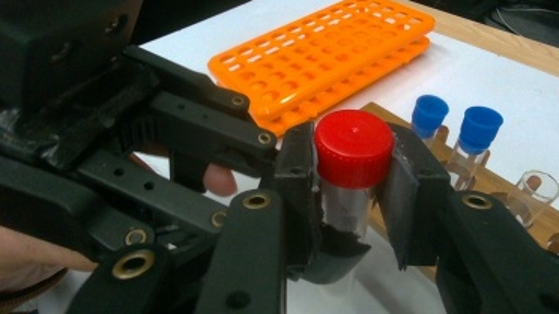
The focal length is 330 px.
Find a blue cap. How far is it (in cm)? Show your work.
Location: (432, 107)
Endpoints: (415, 109), (441, 124)
Span in pixels = sqrt((441 - 415)^2 + (124 - 109)^2) = 30 px
Actual span: about 1.5 cm
Depth = focal length * actual span / span in pixels = 330 * 1.5 / 30 = 16.5 cm
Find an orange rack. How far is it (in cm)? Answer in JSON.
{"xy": [301, 68], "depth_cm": 33.0}
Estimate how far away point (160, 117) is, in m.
0.121
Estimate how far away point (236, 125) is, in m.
0.123
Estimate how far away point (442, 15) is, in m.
0.522
